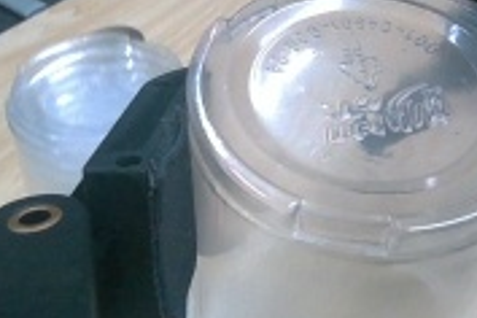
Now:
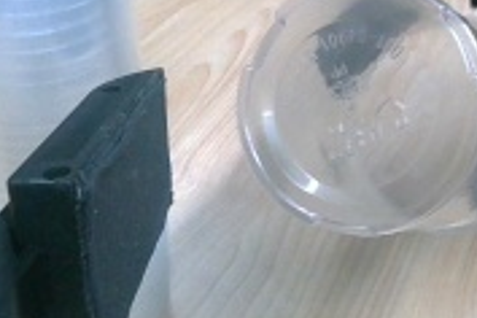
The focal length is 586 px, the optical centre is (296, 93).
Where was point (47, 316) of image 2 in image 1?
on the gripper
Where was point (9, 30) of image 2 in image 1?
hidden
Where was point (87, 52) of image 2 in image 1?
hidden
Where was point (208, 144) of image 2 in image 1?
hidden
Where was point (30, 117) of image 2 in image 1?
hidden
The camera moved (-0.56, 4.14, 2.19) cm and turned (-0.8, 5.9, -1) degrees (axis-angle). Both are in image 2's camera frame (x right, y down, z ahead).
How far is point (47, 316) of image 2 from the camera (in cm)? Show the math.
Same point in image 1: it moves with the camera, so can't triangulate
Depth ≈ 7.3 cm
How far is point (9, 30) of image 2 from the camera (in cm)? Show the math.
Same point in image 1: hidden, so can't triangulate
Depth ≈ 13.7 cm
